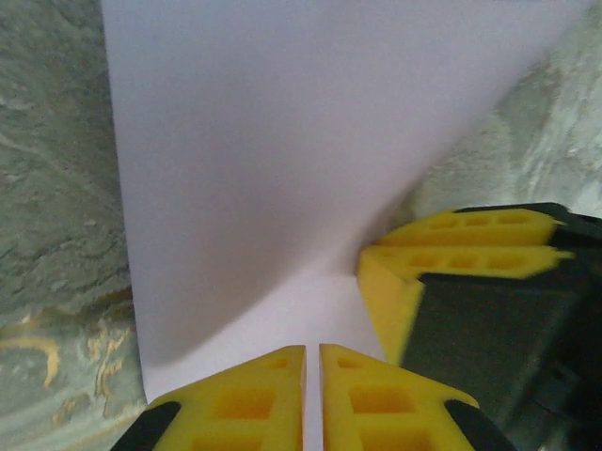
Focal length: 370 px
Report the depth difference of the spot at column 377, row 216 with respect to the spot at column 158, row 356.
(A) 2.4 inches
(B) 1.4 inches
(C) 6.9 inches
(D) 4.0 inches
(B) 1.4 inches
